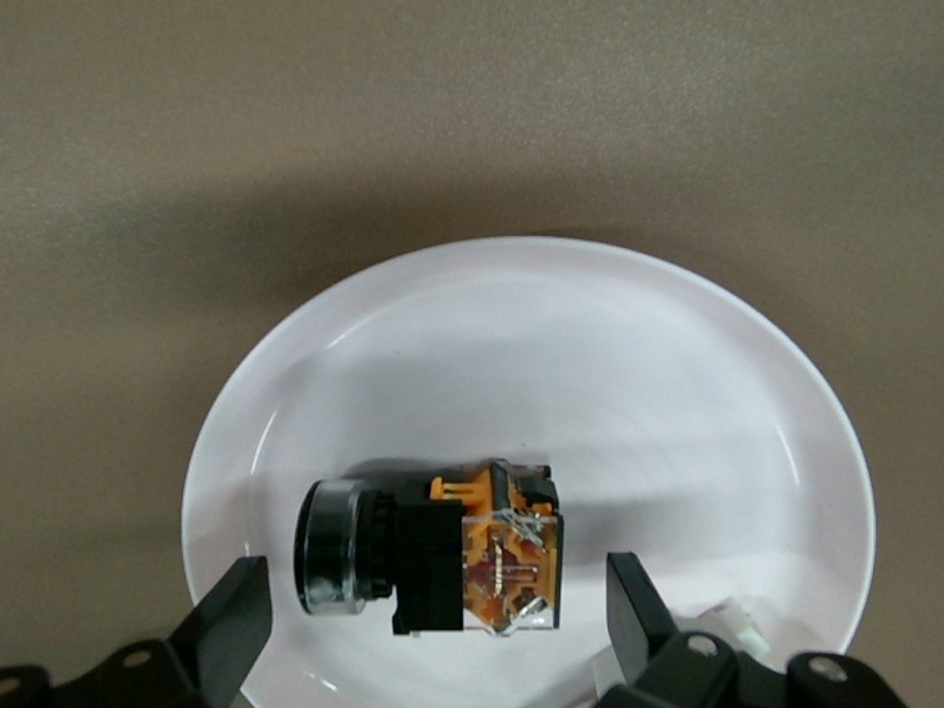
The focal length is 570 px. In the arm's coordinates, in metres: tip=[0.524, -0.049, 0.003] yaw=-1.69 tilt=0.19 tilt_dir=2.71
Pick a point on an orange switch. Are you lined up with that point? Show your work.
Orange switch: at (434, 549)
Going straight down, the gripper lands at: (437, 564)
Offset right in the image ≈ 0.002 m
Offset up in the image ≈ 0.018 m
Image right, in the arm's axes = (cos(yaw), sin(yaw)) = (cos(-1.69), sin(-1.69)) = (-0.119, -0.993)
Image up, in the arm's axes = (-sin(yaw), cos(yaw)) = (0.993, -0.119)
Move = offset right × image right + offset up × image up = 0.002 × (-0.119, -0.993) + 0.018 × (0.993, -0.119) = (0.018, -0.004) m
Target = tip + move = (0.524, -0.049) + (0.018, -0.004) = (0.542, -0.053) m
Distance to move = √(0.018² + (-0.004)²) = 0.018 m
Lined up (within 0.02 m)? 0.018 < 0.02, so yes
